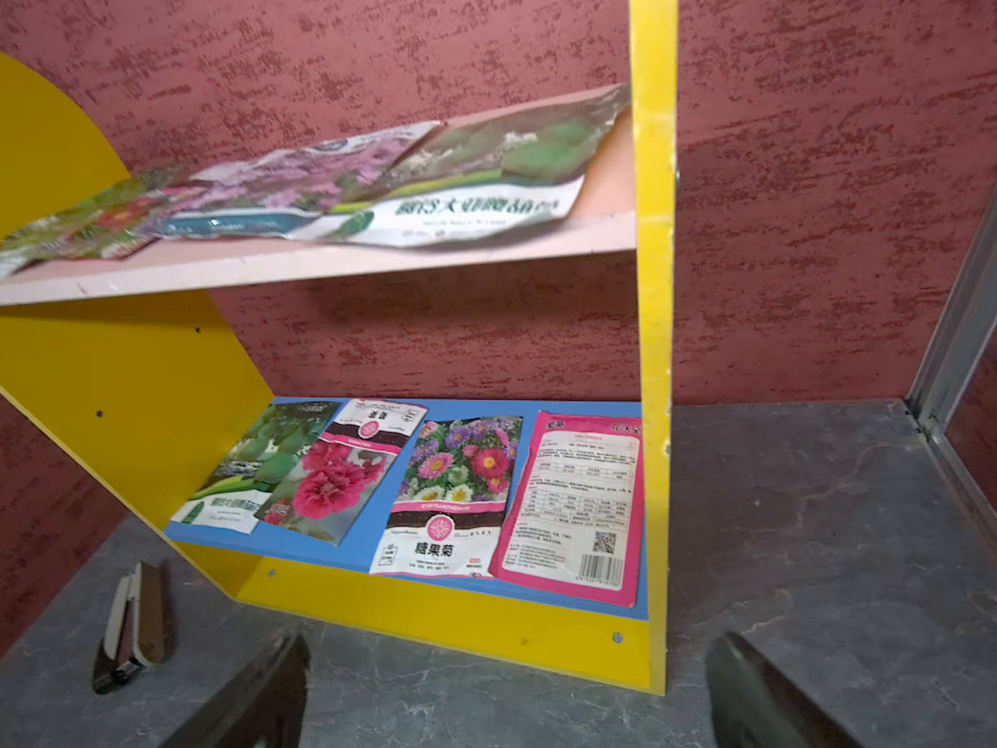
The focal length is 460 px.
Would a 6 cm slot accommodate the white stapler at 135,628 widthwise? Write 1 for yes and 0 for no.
0

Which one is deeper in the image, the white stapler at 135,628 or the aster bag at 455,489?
The white stapler, I'd say.

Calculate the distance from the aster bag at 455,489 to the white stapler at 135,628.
43.4 cm or so.

